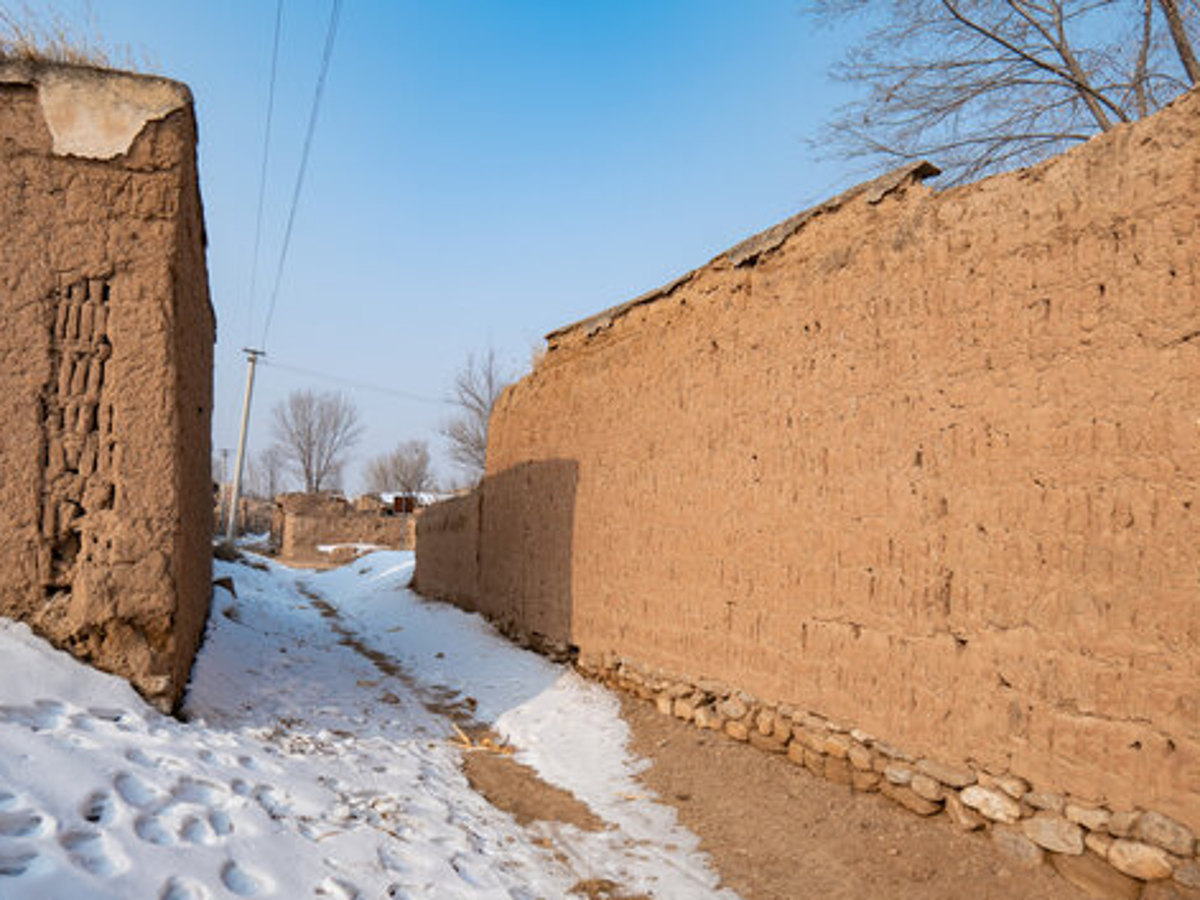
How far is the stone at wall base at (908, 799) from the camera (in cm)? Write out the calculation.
Endpoints: (881, 786), (941, 812)
Physical size ≈ 31.4 cm
Apparent size = √((941 - 881)² + (812 - 786)²) = 65 px
Focal length ≈ 730 px
Depth = focal length × physical size / apparent size = 730 × 31.4 / 65 = 352.6 cm
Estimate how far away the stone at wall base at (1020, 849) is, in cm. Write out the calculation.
Endpoints: (993, 826), (1039, 866)
Physical size ≈ 25.5 cm
Apparent size = √((1039 - 993)² + (866 - 826)²) = 61 px
Depth = focal length × physical size / apparent size = 730 × 25.5 / 61 = 305.2 cm
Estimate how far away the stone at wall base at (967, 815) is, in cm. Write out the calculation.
Endpoints: (945, 799), (984, 830)
Physical size ≈ 22.0 cm
Apparent size = √((984 - 945)² + (830 - 799)²) = 50 px
Depth = focal length × physical size / apparent size = 730 × 22.0 / 50 = 321.2 cm
